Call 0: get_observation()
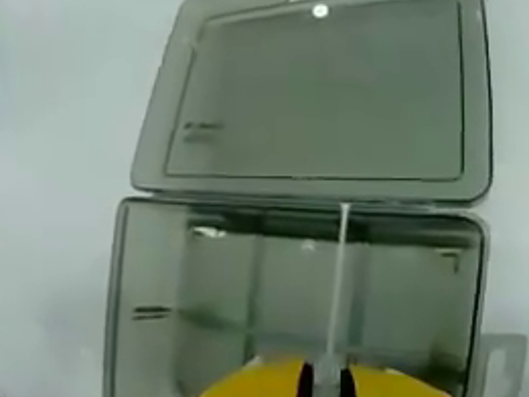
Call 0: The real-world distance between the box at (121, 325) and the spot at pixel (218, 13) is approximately 17.1 centimeters.
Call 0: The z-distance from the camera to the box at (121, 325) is 19.5 centimeters.
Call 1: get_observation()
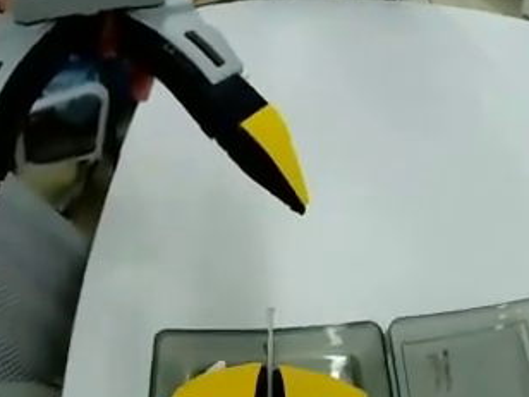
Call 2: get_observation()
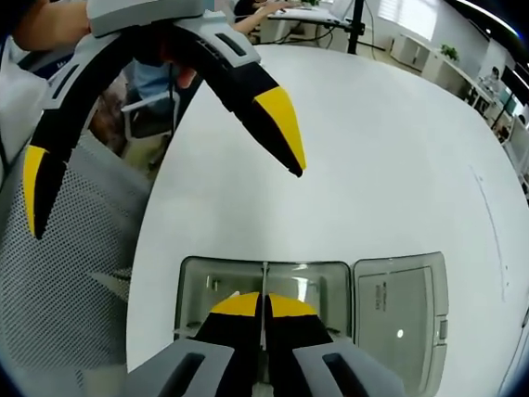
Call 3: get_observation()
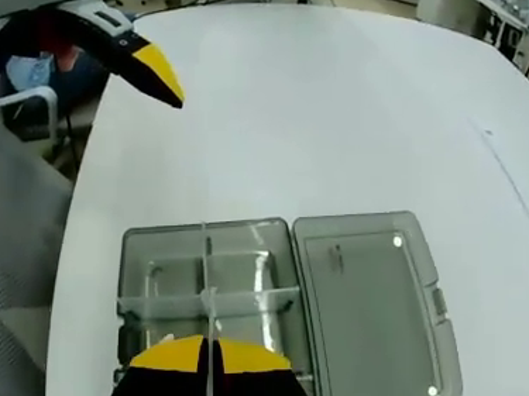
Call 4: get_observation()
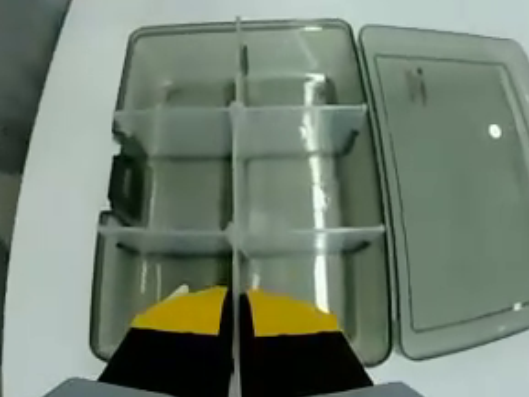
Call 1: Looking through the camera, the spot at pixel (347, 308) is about 22.2 centimeters away.
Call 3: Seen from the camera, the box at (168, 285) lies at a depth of 21.5 centimeters.
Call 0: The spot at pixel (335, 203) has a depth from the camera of 15.5 centimeters.
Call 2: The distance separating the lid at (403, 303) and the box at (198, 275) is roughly 16.7 centimeters.
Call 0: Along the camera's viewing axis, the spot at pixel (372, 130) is 16.7 centimeters out.
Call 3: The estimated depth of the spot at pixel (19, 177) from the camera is 20.5 centimeters.
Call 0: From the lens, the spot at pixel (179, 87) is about 21.9 centimeters away.
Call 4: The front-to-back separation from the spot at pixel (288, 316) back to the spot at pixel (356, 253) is 8.1 centimeters.
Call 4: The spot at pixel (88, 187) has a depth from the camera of 20.2 centimeters.
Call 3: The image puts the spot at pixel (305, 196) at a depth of 27.8 centimeters.
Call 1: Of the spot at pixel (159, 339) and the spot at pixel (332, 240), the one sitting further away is the spot at pixel (332, 240).
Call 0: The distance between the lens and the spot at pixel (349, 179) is 16.4 centimeters.
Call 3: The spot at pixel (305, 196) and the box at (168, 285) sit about 14.5 centimeters from each other.
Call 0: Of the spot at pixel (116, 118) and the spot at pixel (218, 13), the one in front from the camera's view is the spot at pixel (218, 13).
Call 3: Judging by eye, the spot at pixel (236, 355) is 9.3 centimeters from the camera.
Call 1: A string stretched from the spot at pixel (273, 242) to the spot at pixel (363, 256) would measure 6.4 centimeters.
